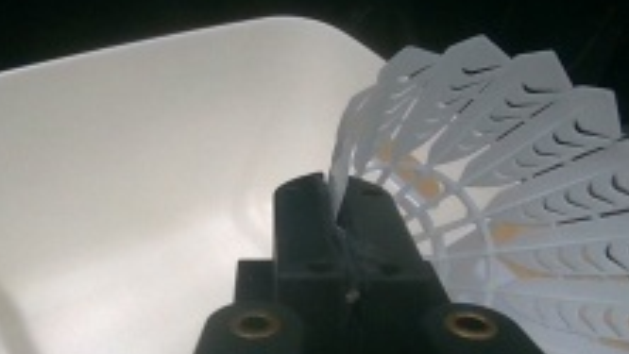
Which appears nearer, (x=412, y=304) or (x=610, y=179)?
(x=412, y=304)

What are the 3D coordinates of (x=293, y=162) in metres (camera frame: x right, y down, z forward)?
(-0.015, -0.009, 0.406)

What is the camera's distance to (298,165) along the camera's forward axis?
1.325 feet

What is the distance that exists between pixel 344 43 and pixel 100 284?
0.205 meters

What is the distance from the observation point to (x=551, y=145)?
0.169 m

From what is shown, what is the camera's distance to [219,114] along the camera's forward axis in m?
0.373

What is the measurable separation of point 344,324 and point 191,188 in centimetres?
32.1

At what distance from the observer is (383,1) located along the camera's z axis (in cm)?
147.5

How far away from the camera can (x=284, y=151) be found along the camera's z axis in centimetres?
40.5

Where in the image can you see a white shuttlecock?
(531,219)

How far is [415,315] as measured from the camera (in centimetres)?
8.4

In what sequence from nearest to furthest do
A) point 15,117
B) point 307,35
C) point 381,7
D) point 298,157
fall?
point 15,117 < point 307,35 < point 298,157 < point 381,7

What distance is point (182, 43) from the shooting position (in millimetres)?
325

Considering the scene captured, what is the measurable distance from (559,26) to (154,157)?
124.9 cm

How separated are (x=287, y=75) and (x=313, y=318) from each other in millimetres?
303

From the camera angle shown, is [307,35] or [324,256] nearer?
[324,256]

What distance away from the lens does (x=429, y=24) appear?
1561 millimetres

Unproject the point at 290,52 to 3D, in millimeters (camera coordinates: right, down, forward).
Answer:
(-15, -73, 366)
